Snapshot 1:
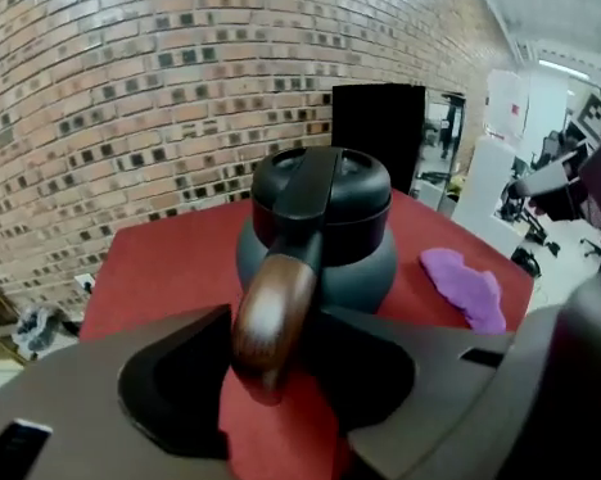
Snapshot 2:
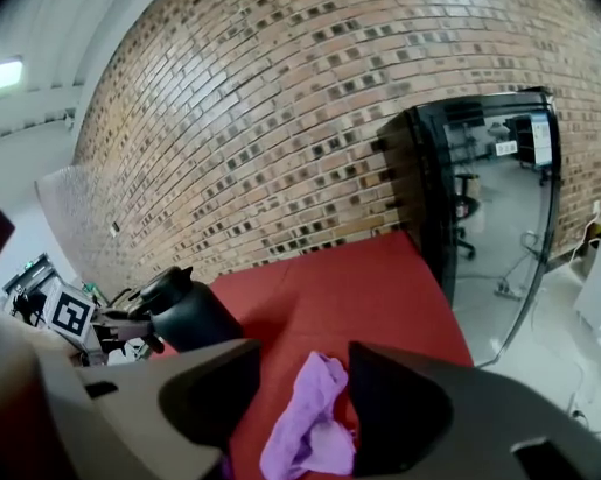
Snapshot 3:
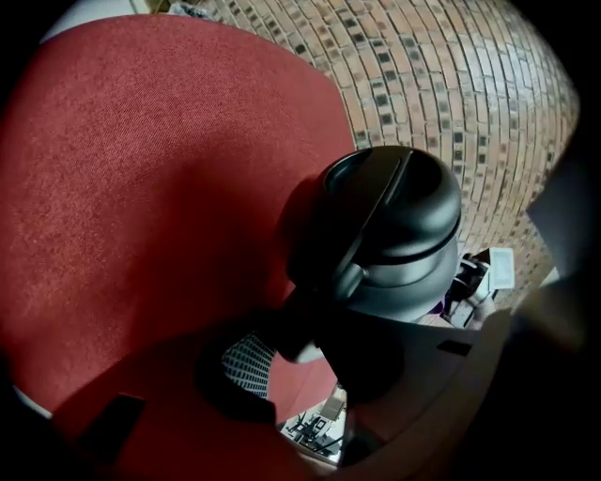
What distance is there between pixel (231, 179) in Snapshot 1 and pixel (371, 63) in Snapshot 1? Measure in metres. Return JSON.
{"result_m": 0.868}

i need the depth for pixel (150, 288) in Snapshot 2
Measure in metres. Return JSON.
{"result_m": 0.238}

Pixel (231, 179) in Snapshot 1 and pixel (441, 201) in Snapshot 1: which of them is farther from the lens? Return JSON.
{"result": "pixel (441, 201) in Snapshot 1"}

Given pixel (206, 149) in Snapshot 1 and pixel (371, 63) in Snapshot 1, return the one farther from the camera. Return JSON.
{"result": "pixel (371, 63) in Snapshot 1"}

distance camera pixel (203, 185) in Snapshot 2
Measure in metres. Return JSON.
{"result_m": 0.849}

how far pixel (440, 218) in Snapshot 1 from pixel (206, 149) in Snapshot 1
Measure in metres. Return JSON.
{"result_m": 0.748}

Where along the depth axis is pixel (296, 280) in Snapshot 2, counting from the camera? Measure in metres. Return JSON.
{"result_m": 0.496}

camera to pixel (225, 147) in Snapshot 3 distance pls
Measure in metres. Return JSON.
{"result_m": 0.061}

